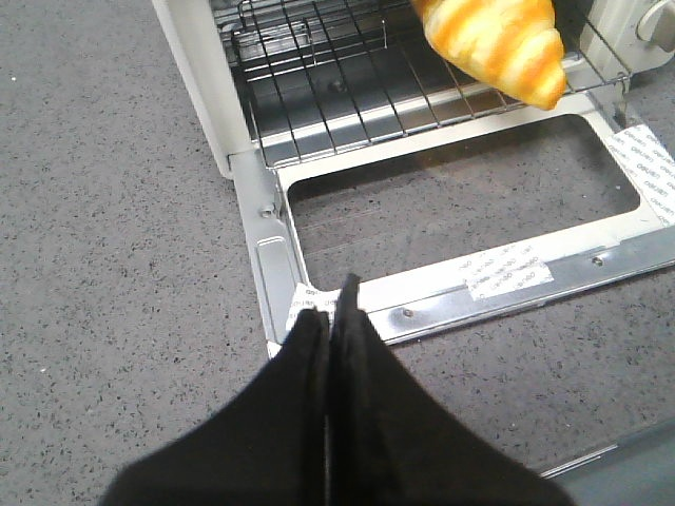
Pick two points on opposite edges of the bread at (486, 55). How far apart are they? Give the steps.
Physical size ~ 7.5 cm
Edges: (439, 55), (563, 55)
Size in the image = 563 - 439 = 124 px
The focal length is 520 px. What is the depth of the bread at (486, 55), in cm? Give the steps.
Depth = focal length * physical size / size in the image = 520 * 7.5 / 124 = 31.5 cm
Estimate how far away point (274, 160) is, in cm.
36.3
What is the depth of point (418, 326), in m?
0.297
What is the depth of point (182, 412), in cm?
31.2
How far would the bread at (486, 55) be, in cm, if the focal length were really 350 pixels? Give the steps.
Depth = focal length * physical size / size in the image = 350 * 7.5 / 124 = 21.2 cm
